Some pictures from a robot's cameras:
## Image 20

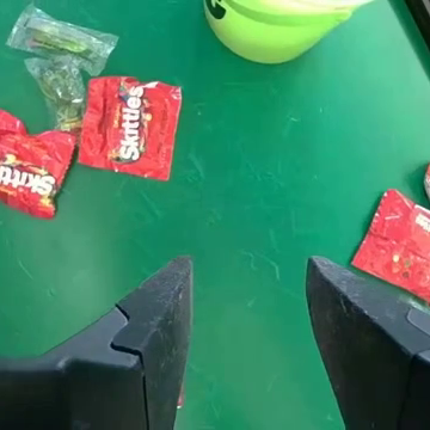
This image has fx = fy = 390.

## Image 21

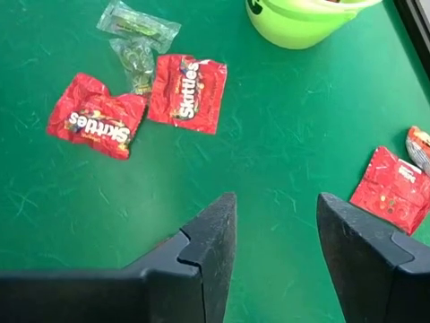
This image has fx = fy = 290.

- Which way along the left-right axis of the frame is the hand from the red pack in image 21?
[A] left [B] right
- [B] right
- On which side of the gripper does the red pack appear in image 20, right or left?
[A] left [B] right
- [A] left
